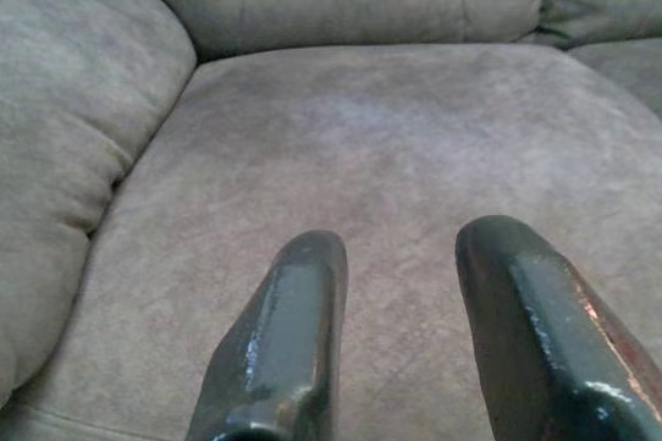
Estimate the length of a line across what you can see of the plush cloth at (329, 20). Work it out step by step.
Actual size ≈ 44.1 cm
Endpoints: (182, 20), (538, 20)
Size in the image = 538 - 182 = 356 px
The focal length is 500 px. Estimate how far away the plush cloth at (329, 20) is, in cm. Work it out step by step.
Distance = focal length · actual size / size in the image = 500 · 44.1 / 356 = 61.9 cm
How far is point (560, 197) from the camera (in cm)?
34.7
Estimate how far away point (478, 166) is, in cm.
36.6
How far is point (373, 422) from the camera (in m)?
0.280
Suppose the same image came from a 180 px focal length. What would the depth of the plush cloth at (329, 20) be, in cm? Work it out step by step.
Distance = focal length · actual size / size in the image = 180 · 44.1 / 356 = 22.3 cm
